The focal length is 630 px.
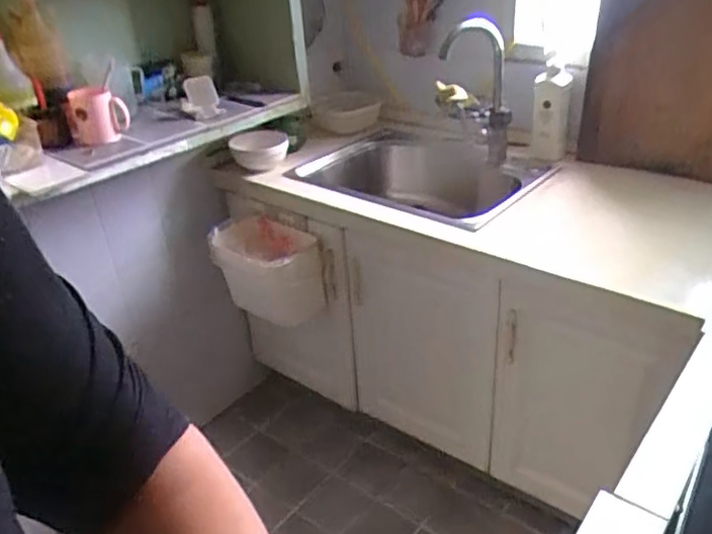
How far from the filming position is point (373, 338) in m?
1.681

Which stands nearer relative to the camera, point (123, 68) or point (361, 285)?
point (123, 68)

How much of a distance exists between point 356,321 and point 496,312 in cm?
46.8

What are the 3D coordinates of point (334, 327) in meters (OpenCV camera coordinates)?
(-0.059, 0.168, 1.751)

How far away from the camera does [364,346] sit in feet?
5.626

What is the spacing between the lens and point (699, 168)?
1365 millimetres

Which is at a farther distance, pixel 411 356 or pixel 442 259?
pixel 411 356

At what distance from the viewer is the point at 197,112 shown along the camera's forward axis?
4.707 ft

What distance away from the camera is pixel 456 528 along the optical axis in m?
1.552

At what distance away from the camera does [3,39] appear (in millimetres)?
1287

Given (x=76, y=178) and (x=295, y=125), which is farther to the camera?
(x=295, y=125)

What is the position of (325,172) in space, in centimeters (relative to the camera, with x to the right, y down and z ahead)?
(-7.8, -24.2, 161.3)

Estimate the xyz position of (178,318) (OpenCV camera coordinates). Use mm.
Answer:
(-472, 137, 1714)

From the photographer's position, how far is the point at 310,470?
72.84 inches

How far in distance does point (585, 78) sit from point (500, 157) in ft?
0.881

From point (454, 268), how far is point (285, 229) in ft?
1.536

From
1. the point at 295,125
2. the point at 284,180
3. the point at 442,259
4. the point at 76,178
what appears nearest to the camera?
the point at 76,178

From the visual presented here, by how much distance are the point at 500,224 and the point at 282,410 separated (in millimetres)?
950

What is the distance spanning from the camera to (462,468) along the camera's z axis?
1629 millimetres

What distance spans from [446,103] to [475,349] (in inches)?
24.98

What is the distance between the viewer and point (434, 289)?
1443 millimetres

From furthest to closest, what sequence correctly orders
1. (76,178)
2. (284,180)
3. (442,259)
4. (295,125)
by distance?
(295,125) → (284,180) → (442,259) → (76,178)

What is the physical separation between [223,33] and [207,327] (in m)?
0.845
